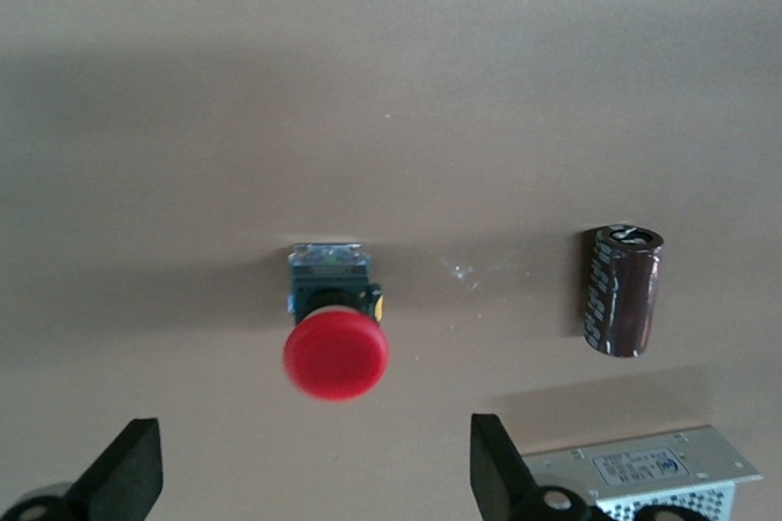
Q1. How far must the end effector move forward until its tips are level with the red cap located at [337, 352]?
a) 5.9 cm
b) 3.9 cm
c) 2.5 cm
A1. c

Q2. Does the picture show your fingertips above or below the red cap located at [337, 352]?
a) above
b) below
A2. b

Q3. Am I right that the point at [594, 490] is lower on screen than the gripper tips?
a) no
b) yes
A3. b

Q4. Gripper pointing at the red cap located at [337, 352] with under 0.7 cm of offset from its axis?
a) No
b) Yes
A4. a

